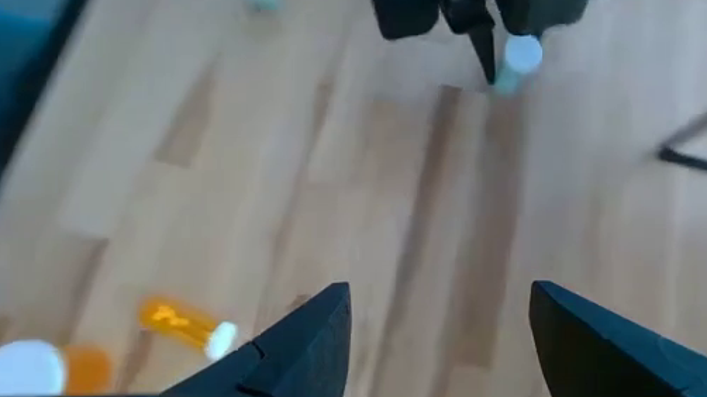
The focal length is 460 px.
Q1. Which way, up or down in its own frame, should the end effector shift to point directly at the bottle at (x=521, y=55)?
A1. up

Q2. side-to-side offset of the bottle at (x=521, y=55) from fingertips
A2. right: 7.5 cm

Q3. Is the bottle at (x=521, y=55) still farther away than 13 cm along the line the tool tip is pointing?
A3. yes

